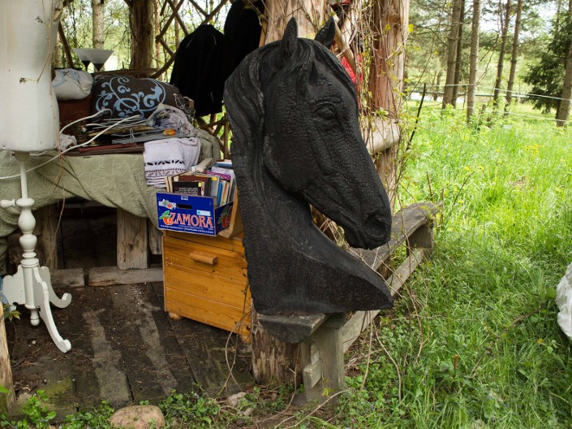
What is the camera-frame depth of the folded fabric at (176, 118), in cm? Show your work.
Opposite edges: (151, 115), (198, 135)
Real size parallel to the image plane ≈ 35.3 cm
Apparent size = sqrt((198 - 151)^2 + (135 - 115)^2) = 51 px
Focal length ≈ 540 px
Distance = focal length * real size / apparent size = 540 * 35.3 / 51 = 373.8 cm
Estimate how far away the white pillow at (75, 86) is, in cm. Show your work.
Opposite edges: (52, 83), (93, 83)
Real size parallel to the image plane ≈ 27.3 cm
Apparent size = 93 - 52 = 41 px
Distance = focal length * real size / apparent size = 540 * 27.3 / 41 = 359.6 cm
